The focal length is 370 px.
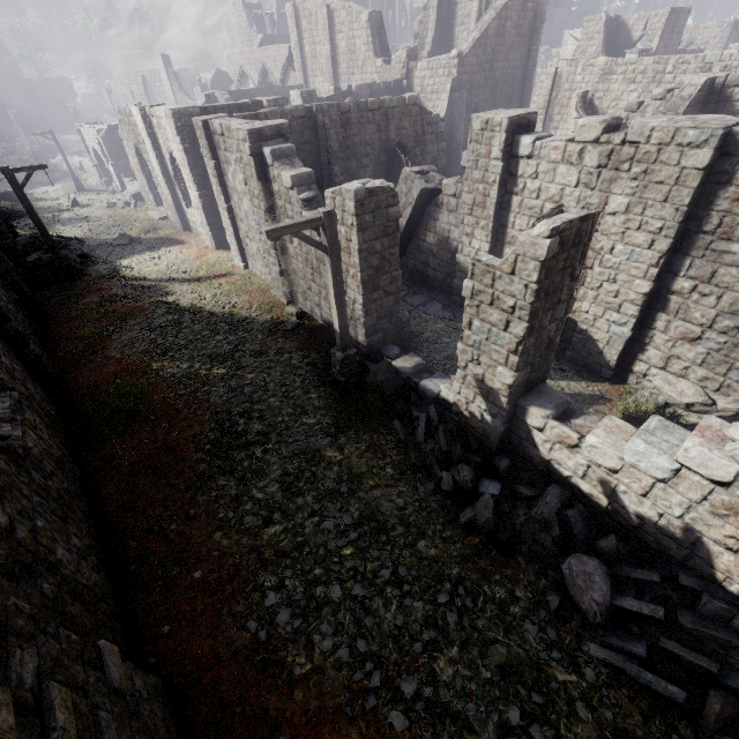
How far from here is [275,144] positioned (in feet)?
37.1

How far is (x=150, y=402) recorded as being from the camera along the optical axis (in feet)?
33.8

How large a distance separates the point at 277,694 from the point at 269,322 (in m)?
10.8

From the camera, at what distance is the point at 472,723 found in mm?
4918

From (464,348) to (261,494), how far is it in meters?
5.20

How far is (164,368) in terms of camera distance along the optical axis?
11516 millimetres

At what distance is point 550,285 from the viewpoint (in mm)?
5621

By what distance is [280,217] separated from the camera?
40.4 feet

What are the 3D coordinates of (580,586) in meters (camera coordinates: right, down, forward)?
(3.38, 3.47, 5.93)

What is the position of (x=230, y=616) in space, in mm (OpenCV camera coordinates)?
(-2264, 4011, 6012)

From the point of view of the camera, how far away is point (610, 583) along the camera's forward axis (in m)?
5.94

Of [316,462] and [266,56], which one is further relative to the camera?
[266,56]

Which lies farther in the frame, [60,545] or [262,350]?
[262,350]

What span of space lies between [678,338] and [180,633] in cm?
1193

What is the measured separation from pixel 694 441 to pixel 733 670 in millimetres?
3173

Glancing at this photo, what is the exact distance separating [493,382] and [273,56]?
1892 inches

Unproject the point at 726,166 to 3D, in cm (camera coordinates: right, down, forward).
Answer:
(683, -387, 706)

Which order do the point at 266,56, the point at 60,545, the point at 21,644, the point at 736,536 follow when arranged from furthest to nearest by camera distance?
1. the point at 266,56
2. the point at 60,545
3. the point at 736,536
4. the point at 21,644

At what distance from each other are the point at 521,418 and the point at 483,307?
2397mm

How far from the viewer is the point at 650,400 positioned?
372 inches

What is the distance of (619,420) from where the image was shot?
249 inches

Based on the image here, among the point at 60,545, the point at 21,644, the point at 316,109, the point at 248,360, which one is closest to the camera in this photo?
the point at 21,644

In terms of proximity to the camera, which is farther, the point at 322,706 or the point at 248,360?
the point at 248,360
